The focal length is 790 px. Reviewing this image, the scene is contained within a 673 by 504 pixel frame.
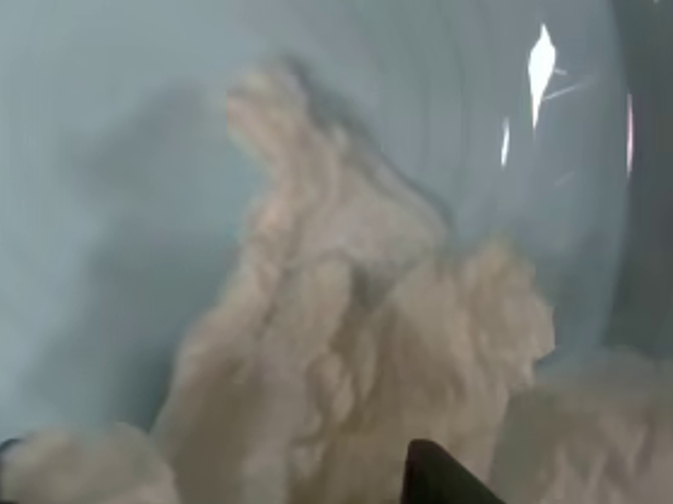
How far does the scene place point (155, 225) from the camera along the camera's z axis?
12.3 centimetres

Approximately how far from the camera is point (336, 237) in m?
0.121

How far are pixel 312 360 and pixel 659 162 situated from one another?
0.072 meters

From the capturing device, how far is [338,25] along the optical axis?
0.131 m

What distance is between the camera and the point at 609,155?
0.143 metres

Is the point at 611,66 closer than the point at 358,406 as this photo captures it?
No

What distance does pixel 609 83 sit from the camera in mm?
143

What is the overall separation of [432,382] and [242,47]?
61 millimetres

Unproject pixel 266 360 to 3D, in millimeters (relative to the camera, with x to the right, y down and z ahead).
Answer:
(-10, 15, 108)

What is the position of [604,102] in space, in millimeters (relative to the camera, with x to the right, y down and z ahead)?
(46, -26, 143)

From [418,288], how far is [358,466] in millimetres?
29

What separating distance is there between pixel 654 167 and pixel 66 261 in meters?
0.099

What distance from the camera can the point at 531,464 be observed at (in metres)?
0.114

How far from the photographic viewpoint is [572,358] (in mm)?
136

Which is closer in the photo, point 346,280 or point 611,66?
point 346,280

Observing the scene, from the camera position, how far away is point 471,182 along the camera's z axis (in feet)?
0.456

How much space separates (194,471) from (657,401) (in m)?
0.071

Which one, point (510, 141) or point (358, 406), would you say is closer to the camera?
point (358, 406)

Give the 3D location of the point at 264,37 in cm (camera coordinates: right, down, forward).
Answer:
(-1.2, -3.6, 12.8)

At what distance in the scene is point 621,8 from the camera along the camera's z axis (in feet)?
0.464

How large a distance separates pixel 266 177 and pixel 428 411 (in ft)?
0.139
